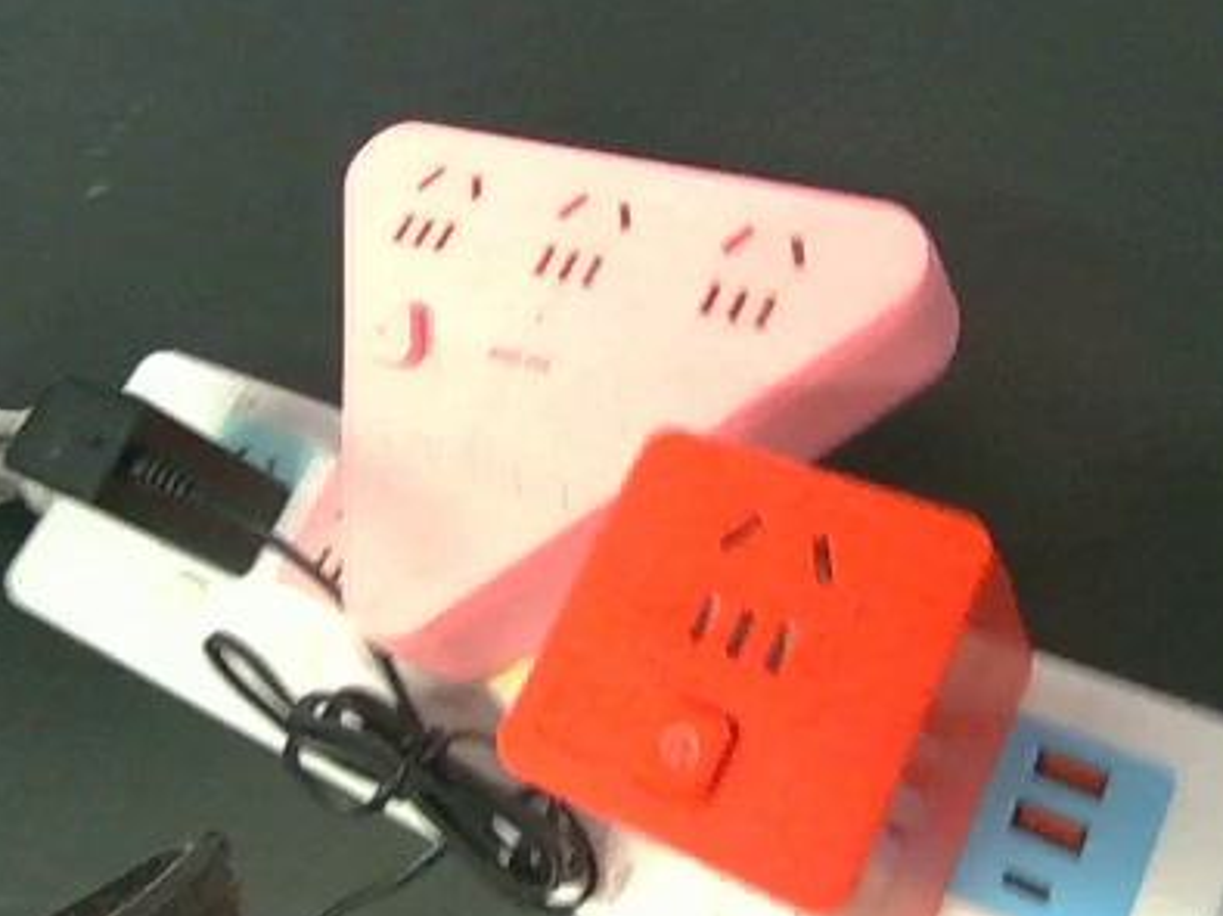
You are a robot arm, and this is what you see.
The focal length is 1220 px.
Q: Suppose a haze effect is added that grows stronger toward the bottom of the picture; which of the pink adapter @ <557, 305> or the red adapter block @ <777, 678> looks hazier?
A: the red adapter block
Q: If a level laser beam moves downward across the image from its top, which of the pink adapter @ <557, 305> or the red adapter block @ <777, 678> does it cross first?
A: the pink adapter
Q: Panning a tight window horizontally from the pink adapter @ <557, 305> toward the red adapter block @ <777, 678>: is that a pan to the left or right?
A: right
